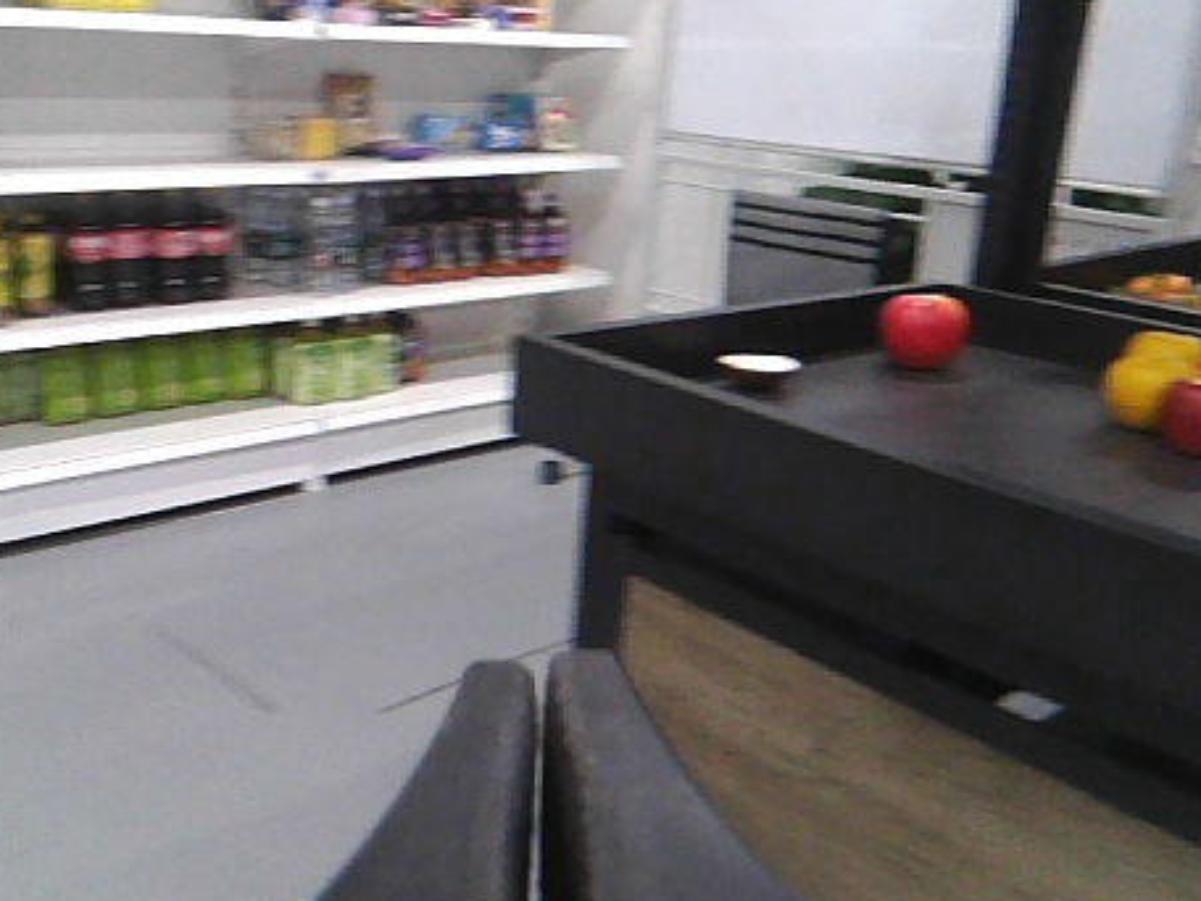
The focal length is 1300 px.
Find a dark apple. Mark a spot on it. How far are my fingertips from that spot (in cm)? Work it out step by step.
Where the fingertips would meet: pixel (547, 744), depth: about 12.0 cm
Dark apple: pixel (925, 327), depth: about 144.5 cm
Ahead = object depth - fingertip depth = 144.5 - 12.0 = 132.5 cm
Right of the fingertips: about 42.1 cm
Down from the fingertips: about -13.1 cm
Straight-line distance = sqrt(ahead^2 + right^2 + down^2) = sqrt(132.5^2 + 42.1^2 + (-13.1)^2) = 139.6 cm
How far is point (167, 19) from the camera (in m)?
2.513
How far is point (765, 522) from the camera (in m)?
1.030
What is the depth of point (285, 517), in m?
2.792
